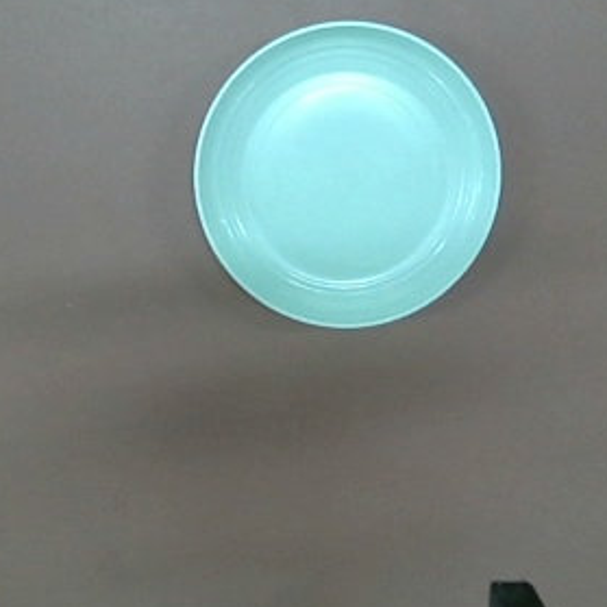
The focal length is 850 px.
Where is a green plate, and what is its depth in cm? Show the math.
Position in the image: (347, 177)
Edges: (238, 284), (457, 66)
Size in pixels = √((457 − 238)² + (284 − 66)²) = 309 px
Actual size ≈ 19.7 cm
Depth = focal length × actual size ÷ size in pixels = 850 × 19.7 ÷ 309 = 54.2 cm
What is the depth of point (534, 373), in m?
0.599
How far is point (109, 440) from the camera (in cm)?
60.0
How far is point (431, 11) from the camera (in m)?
0.547
